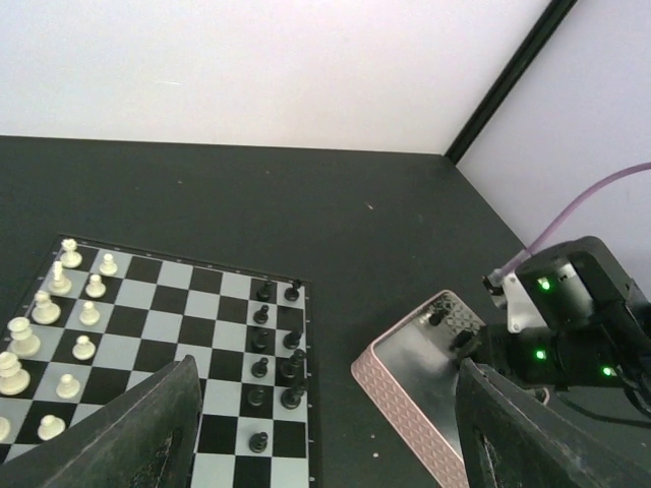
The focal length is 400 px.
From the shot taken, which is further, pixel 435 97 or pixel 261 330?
pixel 435 97

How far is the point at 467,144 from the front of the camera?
90.4cm

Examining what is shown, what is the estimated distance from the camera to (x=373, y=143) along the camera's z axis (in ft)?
2.652

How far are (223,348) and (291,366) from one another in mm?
69

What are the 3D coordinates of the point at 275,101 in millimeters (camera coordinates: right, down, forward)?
(-83, -231, 632)

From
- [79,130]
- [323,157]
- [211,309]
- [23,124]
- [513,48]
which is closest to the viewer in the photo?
[211,309]

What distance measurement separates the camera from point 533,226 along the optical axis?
31.39 inches

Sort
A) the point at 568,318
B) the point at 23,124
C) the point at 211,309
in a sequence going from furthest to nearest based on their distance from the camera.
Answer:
the point at 23,124 > the point at 211,309 > the point at 568,318

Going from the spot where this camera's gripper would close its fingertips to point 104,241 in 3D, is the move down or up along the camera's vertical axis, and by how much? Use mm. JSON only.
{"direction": "up", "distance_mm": 38}

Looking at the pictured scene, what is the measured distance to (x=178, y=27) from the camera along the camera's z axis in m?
0.491

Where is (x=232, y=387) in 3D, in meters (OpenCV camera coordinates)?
(-0.088, 0.130, 0.366)

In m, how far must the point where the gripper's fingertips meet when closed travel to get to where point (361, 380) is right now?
0.355

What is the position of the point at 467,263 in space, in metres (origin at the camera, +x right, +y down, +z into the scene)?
(0.230, 0.029, 0.656)

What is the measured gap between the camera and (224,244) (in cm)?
49.4

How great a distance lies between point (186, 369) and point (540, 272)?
0.323 metres

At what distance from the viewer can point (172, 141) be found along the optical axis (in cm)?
60.9

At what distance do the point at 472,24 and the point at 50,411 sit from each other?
78.3cm

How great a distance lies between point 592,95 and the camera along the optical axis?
2.270ft

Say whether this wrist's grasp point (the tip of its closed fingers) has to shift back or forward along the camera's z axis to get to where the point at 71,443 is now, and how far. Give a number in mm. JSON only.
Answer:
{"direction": "back", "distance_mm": 39}

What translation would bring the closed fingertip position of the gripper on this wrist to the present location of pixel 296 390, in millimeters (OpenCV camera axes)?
(-29, 99, 267)

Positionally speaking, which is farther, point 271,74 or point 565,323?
point 271,74

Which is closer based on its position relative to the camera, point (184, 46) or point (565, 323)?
point (565, 323)

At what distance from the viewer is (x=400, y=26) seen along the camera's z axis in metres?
0.623

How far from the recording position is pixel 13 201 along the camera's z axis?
1.404 ft

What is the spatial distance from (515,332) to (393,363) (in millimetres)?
139

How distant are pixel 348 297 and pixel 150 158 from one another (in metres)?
0.333

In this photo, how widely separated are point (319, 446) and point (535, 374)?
0.707ft
